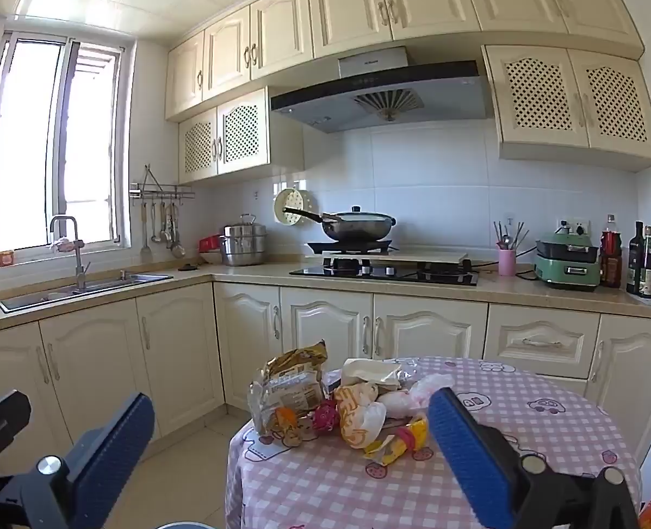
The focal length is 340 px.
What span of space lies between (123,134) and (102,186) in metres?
0.349

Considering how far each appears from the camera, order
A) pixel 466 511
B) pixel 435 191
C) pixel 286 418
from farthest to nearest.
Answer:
pixel 435 191
pixel 286 418
pixel 466 511

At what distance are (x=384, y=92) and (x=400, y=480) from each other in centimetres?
136.8

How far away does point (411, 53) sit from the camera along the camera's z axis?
1.228m

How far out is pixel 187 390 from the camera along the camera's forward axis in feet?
4.614

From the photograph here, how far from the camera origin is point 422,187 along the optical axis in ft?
5.248

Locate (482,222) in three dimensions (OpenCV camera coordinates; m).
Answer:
(0.750, -0.212, 1.471)

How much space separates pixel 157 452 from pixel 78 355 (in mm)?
627

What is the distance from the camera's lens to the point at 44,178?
1306 mm

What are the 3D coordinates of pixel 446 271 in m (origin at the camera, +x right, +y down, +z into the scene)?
(0.502, 0.021, 1.327)

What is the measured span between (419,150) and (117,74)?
1.886 meters

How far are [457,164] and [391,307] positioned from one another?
845mm

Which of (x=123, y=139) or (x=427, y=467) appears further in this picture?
(x=123, y=139)

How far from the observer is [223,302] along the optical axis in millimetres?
1537

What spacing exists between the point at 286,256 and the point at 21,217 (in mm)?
1581

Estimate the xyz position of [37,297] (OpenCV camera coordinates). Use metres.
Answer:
(-1.284, 0.109, 1.089)

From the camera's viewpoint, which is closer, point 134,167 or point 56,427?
point 56,427

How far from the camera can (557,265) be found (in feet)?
3.178

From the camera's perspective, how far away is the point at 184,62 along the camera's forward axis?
174.0cm

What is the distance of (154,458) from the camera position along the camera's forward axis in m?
1.179

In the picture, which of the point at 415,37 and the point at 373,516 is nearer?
the point at 373,516

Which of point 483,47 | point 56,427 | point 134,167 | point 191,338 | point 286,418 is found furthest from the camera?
point 134,167

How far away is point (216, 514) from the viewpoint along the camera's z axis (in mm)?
909
